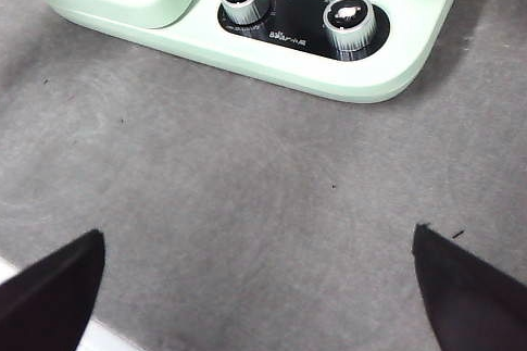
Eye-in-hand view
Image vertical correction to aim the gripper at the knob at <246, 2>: up
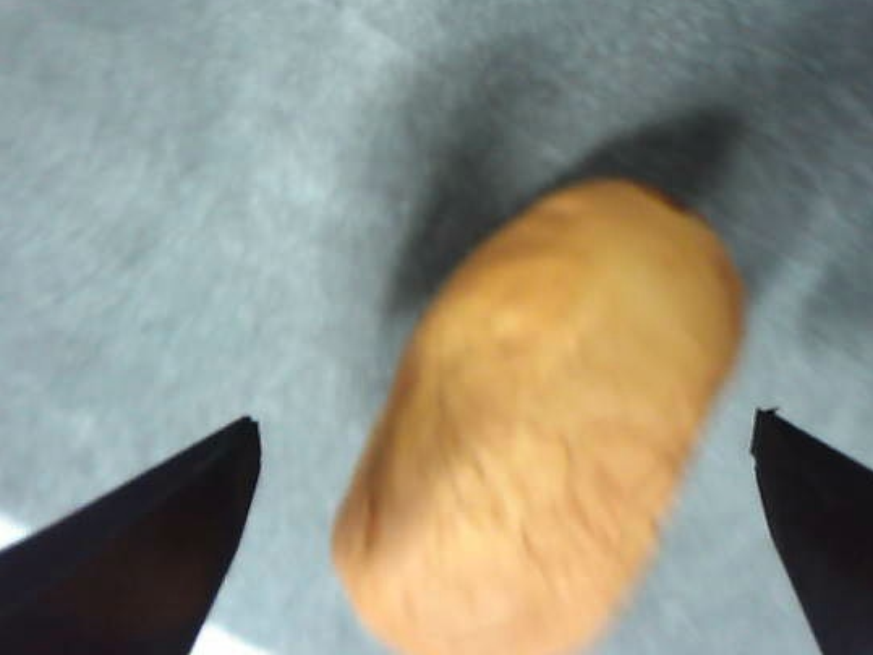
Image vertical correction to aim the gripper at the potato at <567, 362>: up
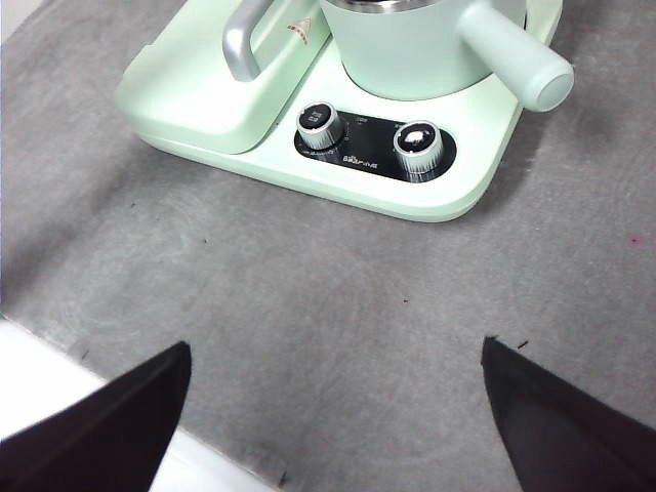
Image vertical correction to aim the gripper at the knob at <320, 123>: up
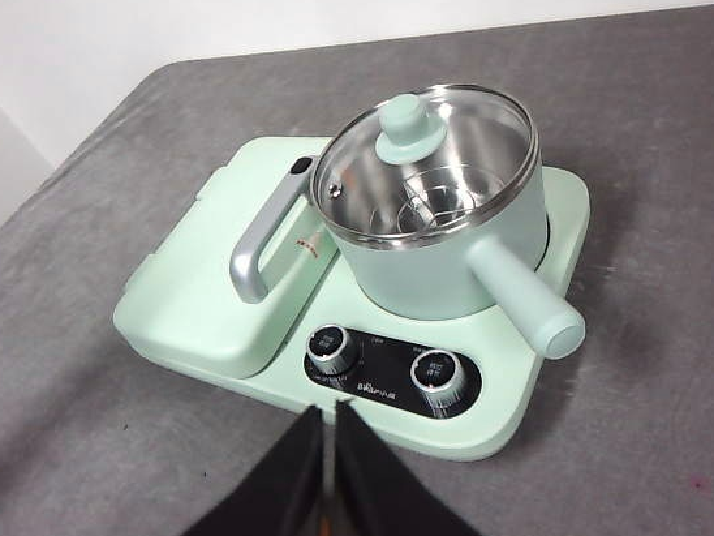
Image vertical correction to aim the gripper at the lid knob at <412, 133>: up
